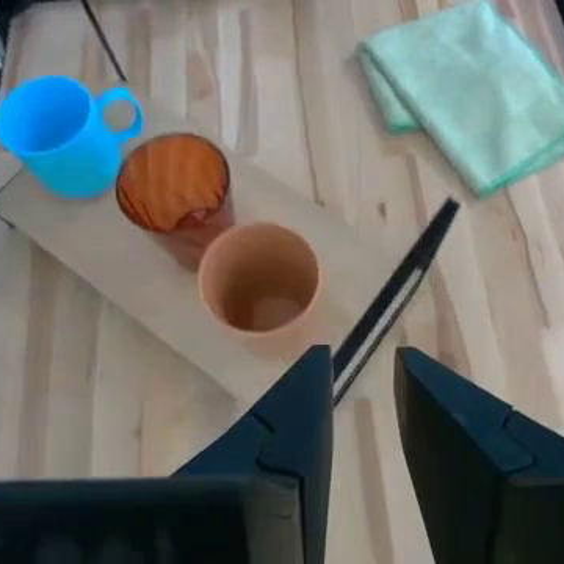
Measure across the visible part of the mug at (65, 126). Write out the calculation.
Real size ≈ 9.2 cm
Edges: (39, 177), (86, 87)
Size in the image = √((86 − 39)² + (177 − 87)²) = 102 px
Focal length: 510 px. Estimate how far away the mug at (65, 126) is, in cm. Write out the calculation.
Depth = focal length × real size ÷ size in the image = 510 × 9.2 ÷ 102 = 46.0 cm
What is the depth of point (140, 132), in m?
0.544
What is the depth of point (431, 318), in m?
0.517
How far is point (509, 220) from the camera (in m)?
0.559
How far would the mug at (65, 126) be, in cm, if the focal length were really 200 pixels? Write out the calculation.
Depth = focal length × real size ÷ size in the image = 200 × 9.2 ÷ 102 = 18.0 cm
